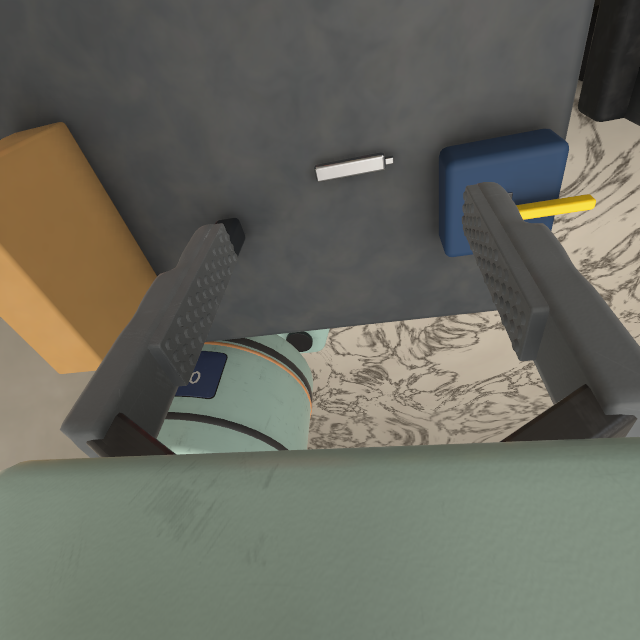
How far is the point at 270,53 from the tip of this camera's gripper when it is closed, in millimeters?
275

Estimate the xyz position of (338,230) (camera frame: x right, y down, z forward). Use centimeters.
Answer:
(2.1, -10.2, 42.7)

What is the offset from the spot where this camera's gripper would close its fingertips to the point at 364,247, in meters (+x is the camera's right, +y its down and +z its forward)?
(0.045, -0.052, 0.309)

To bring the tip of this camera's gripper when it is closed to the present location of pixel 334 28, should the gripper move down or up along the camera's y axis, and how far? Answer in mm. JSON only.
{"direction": "up", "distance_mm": 204}

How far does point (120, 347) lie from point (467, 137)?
369 mm

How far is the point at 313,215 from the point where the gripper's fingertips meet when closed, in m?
0.298

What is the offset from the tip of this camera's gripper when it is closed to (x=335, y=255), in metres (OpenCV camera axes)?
(0.011, -0.044, 0.319)

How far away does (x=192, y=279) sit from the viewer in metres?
0.108

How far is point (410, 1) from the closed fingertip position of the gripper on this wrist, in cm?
27.5

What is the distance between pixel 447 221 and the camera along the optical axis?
36.1 centimetres

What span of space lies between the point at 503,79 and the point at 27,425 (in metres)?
1.913

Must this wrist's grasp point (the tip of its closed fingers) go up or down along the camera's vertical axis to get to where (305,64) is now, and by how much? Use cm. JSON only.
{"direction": "up", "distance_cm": 18.7}

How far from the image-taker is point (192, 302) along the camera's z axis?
104 mm

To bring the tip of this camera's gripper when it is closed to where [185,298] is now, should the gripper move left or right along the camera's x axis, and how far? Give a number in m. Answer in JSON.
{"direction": "left", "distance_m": 0.044}

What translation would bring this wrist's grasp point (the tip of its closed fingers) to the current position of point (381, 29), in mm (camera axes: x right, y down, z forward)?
(42, -202, 173)

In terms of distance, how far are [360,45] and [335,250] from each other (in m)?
0.198

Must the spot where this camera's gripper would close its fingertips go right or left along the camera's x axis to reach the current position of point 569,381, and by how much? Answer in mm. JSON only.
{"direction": "right", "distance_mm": 38}

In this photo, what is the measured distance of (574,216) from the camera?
1247 mm

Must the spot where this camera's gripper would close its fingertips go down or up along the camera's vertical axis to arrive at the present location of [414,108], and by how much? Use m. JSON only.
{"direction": "up", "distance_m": 0.159}

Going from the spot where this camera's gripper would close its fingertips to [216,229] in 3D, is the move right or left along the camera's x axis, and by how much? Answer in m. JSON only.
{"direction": "left", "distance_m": 0.043}
